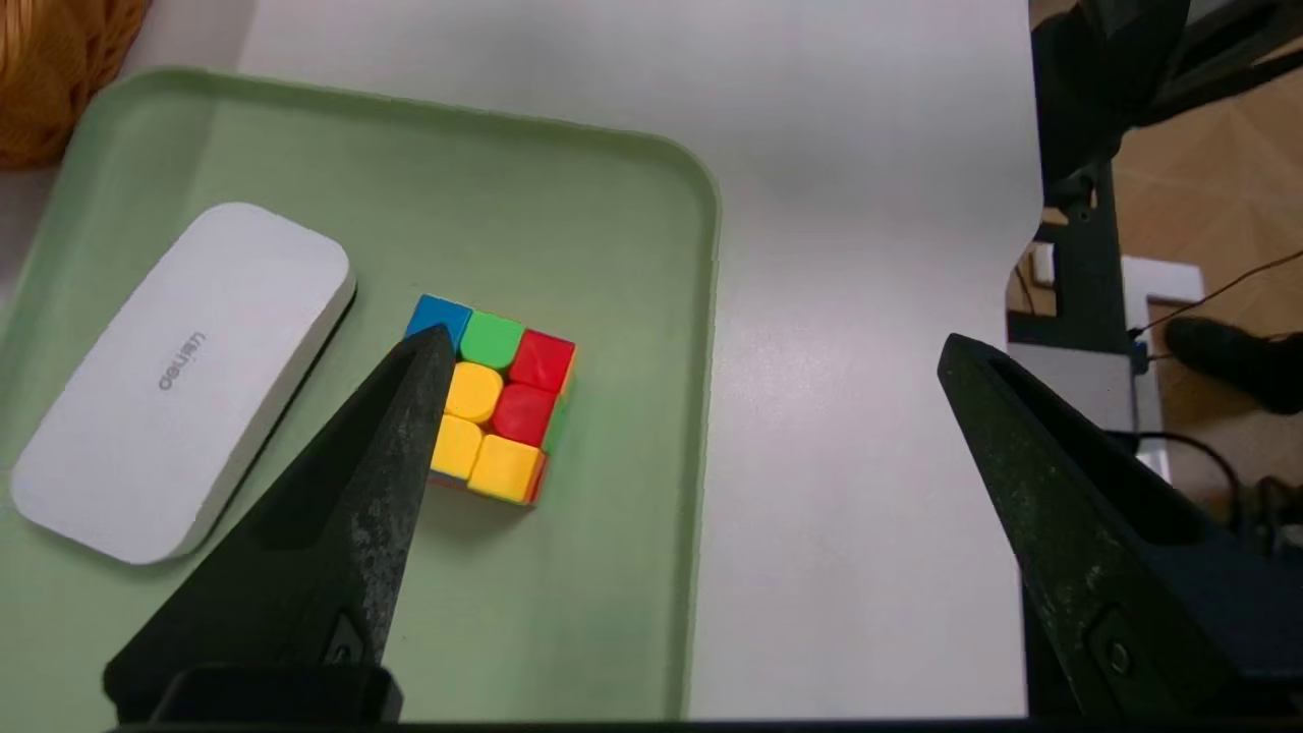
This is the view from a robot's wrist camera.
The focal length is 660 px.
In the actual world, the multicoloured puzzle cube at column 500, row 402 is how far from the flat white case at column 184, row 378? 11.4 centimetres
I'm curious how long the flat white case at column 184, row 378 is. 13.1 centimetres
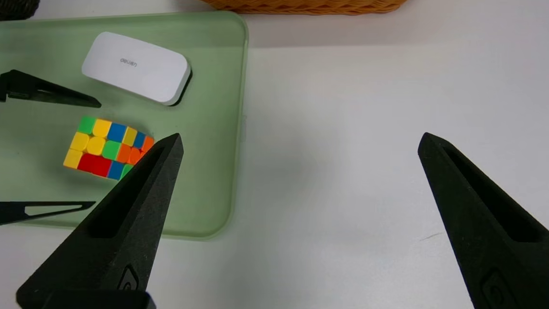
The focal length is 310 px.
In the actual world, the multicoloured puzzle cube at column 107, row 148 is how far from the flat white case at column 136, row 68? 10.2 centimetres
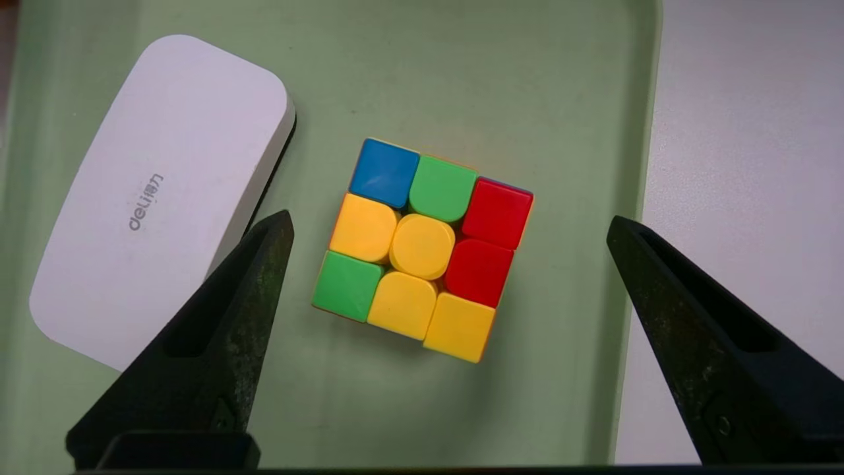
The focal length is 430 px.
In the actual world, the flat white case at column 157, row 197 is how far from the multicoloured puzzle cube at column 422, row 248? 10.3 centimetres
